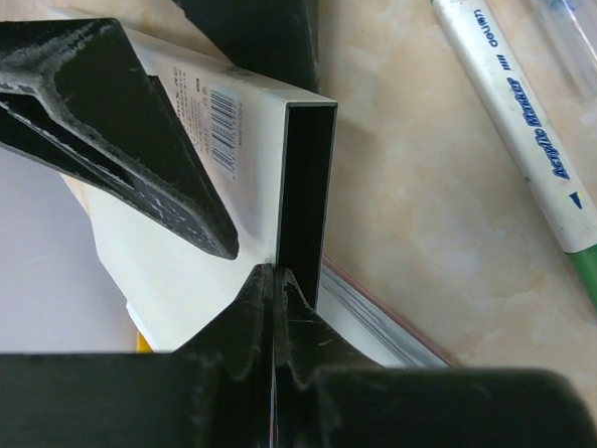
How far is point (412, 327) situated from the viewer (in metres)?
0.19

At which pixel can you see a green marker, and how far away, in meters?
(543,153), 0.127 meters

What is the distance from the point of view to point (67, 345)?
394 millimetres

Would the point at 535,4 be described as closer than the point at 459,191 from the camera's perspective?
Yes

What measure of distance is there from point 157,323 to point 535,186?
276 millimetres

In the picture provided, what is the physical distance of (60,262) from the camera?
45.5 centimetres

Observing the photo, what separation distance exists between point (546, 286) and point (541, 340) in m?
0.02

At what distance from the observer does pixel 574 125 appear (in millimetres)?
128

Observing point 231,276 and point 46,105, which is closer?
point 46,105

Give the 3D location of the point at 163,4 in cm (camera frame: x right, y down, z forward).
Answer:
(-7.9, -12.7, 24.6)

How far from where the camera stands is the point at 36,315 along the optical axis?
1.321ft

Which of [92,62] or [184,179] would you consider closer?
[92,62]

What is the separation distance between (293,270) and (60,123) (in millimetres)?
93

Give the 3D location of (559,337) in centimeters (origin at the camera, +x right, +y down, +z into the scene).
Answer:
(8.5, 3.7, 14.7)

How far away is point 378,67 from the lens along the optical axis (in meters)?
0.17

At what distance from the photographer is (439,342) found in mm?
181

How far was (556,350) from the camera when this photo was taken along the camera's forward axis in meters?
0.15

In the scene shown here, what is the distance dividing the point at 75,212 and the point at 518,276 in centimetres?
49.6
